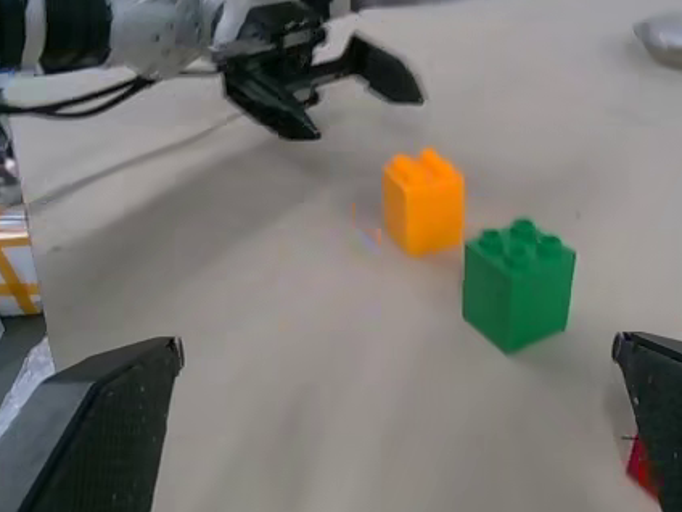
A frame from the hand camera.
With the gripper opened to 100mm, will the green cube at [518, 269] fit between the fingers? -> yep
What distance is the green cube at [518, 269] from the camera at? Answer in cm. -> about 23.6cm
